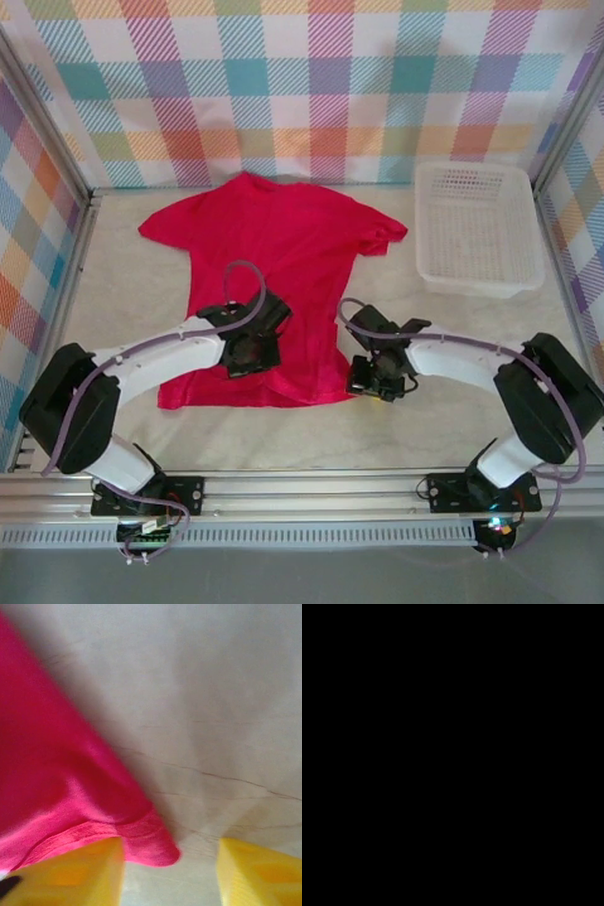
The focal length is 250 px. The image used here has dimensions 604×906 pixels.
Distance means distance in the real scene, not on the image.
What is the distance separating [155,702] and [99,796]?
0.115 feet

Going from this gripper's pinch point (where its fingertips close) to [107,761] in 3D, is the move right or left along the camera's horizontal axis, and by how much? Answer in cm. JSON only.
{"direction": "left", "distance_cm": 2.0}

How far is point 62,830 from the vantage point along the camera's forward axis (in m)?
0.09

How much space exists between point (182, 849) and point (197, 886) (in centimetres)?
2.0

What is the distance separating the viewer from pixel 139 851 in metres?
0.09

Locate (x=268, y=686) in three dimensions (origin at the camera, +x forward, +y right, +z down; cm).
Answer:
(5.9, 2.9, -1.7)

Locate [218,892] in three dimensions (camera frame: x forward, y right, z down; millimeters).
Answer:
(98, 27, 56)

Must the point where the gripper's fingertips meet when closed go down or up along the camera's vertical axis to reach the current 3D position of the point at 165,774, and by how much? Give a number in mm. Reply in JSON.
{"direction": "up", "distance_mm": 29}

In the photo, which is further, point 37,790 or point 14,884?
point 37,790

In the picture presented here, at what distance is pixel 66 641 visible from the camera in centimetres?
7.0

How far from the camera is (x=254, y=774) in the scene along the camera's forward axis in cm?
7.1

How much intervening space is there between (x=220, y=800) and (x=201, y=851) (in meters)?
0.03

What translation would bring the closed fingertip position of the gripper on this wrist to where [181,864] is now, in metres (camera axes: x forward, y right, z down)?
(0.004, 0.005, 0.007)

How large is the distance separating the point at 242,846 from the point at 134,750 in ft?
0.15

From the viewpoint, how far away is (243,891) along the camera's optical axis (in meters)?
0.06

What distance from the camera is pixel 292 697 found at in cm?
5.9

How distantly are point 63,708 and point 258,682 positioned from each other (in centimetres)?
5.5

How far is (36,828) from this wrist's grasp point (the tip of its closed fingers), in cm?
4.9

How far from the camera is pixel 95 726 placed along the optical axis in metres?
0.08

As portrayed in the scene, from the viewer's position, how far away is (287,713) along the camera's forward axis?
6.1 cm

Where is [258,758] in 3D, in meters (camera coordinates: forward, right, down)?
(0.068, 0.030, 0.001)

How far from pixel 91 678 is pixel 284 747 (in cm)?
5.8

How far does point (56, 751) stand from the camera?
7.9cm

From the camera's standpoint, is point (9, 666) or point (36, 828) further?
point (36, 828)
